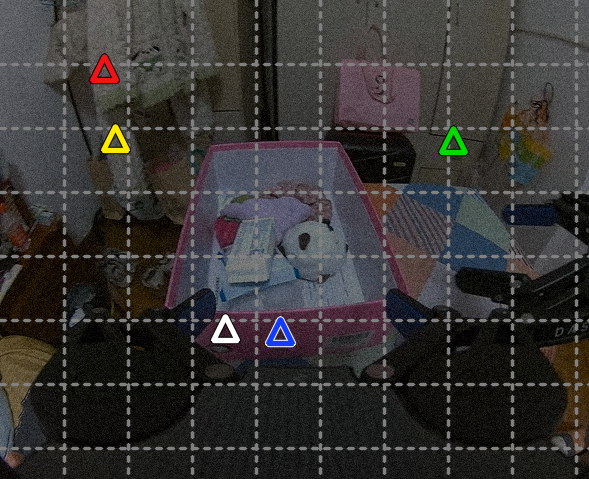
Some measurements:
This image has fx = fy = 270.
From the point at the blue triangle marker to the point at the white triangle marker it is 4.6 centimetres.
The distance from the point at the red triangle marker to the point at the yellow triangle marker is 23.5 centimetres.
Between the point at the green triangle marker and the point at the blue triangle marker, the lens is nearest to the point at the blue triangle marker.
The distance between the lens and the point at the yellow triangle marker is 68.2 centimetres.
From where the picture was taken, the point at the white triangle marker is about 21.1 centimetres away.
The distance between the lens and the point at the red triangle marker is 51.0 centimetres.
